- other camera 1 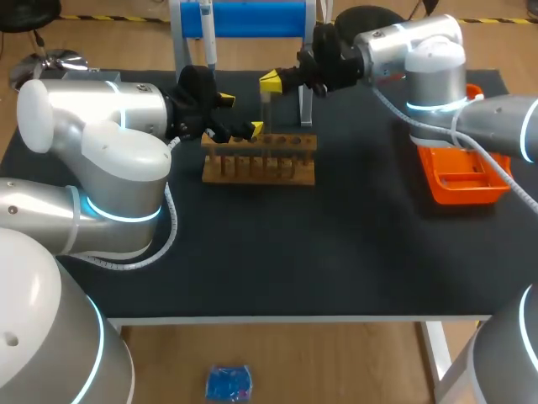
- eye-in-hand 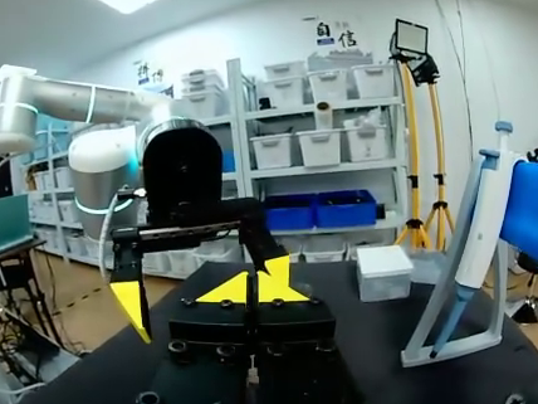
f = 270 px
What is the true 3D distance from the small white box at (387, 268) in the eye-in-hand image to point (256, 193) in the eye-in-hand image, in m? 1.67
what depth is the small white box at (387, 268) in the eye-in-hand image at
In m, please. 0.46
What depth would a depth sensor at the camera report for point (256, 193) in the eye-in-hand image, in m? 2.08
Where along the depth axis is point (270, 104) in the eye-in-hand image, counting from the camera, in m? 1.98
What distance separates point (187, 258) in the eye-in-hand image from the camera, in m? 2.08
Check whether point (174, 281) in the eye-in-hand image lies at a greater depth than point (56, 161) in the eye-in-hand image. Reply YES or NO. NO
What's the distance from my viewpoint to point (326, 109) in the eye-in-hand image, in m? 1.52
